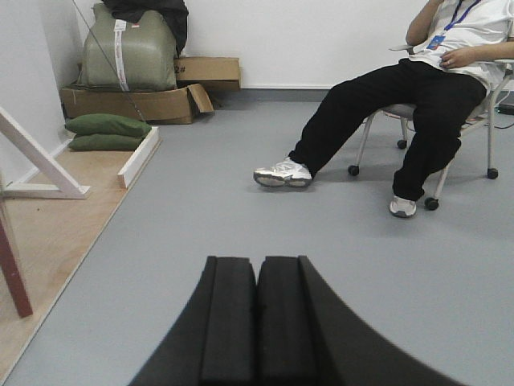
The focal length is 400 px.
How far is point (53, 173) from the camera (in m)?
1.83
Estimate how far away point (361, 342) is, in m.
0.09
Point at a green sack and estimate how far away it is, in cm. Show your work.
Position in the image: (90, 124)
Edge pixels: (66, 123), (150, 126)
Size in the image = sqrt((150 - 66)**2 + (126 - 123)**2) = 84 px
Actual size ~ 47.3 cm
Depth = focal length * actual size / size in the image = 400 * 47.3 / 84 = 225.2 cm
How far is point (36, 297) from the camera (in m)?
1.33
